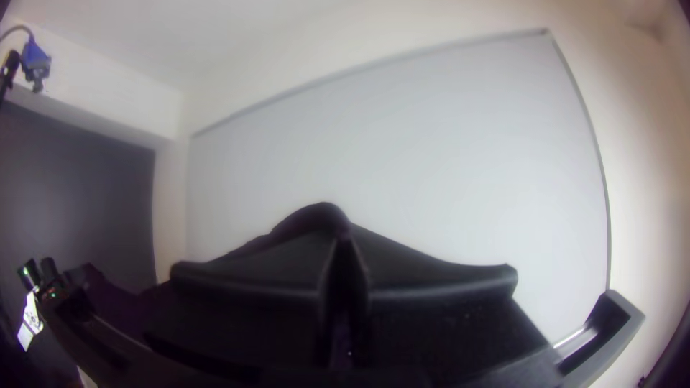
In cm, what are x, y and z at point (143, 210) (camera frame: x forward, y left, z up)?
(132.5, 147.2, -33.5)

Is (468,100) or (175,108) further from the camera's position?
(175,108)

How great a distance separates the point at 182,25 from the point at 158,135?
0.765 metres

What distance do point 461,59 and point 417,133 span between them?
0.996 feet

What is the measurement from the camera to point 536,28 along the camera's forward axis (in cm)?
59.2

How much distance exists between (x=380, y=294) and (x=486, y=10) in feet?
3.346

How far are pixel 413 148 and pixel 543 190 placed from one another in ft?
1.408

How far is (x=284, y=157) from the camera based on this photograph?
0.899 meters

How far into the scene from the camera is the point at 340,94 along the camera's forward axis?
33.38 inches

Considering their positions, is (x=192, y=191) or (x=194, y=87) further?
(x=194, y=87)

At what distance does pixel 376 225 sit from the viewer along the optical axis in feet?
2.381

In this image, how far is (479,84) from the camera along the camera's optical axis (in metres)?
0.666

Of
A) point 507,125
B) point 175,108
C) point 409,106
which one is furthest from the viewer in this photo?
point 175,108

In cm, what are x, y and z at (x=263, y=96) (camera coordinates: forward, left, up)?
(99.5, 35.4, 29.4)

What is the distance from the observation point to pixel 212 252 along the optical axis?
100.1cm

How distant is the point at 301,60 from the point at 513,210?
0.942 metres

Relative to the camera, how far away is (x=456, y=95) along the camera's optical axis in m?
0.690

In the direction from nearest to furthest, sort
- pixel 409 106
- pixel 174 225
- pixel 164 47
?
pixel 409 106
pixel 164 47
pixel 174 225

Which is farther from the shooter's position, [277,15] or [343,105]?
[277,15]

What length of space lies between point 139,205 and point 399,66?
6.114 ft

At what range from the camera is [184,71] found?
3.963 ft

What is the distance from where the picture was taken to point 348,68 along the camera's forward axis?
846 mm

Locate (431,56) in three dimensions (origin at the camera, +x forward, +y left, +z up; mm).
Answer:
(740, -289, 366)
